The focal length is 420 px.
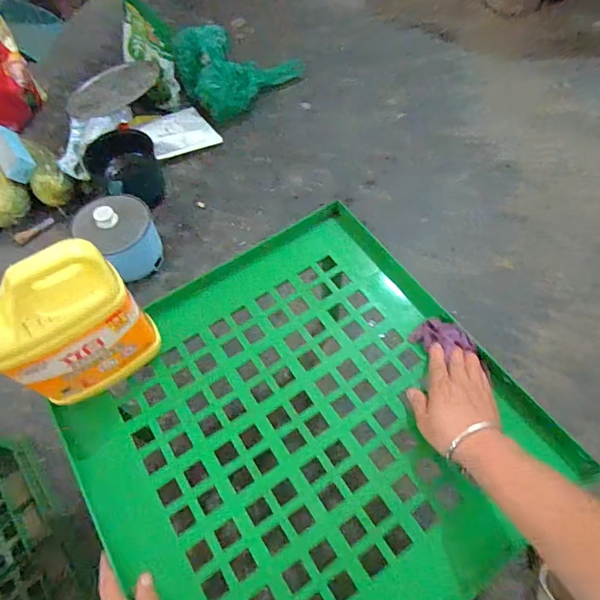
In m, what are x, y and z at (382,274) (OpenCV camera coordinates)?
(0.120, -0.037, 0.613)

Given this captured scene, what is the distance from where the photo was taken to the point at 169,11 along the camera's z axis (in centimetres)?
146.1

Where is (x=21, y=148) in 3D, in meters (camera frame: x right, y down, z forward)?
(-0.716, -0.388, 1.075)

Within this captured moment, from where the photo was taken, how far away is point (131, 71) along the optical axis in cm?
121.3

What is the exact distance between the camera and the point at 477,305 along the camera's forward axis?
0.942 meters

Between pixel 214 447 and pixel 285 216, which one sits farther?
pixel 285 216

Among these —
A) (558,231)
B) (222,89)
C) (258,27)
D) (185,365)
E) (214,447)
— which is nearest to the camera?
(214,447)

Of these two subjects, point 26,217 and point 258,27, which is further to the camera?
point 258,27

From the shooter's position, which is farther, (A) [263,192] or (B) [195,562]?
(A) [263,192]

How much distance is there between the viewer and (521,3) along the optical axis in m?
1.471

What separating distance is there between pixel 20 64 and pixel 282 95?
751 mm

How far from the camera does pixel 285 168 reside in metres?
1.175

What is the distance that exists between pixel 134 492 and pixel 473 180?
101.6cm

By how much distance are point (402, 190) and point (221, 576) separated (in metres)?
0.951

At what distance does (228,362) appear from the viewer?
57.1 centimetres

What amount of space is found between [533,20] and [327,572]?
5.407 ft

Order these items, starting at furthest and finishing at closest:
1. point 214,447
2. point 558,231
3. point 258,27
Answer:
1. point 258,27
2. point 558,231
3. point 214,447

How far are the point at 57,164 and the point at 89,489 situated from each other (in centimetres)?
86.6

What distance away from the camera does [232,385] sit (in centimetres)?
55.6

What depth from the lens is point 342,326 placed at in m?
0.591

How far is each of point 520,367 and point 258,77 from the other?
1.061 metres

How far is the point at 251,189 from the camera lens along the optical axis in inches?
44.55

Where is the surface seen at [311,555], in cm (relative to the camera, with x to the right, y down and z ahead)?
(1.2, 27.5, 45.1)
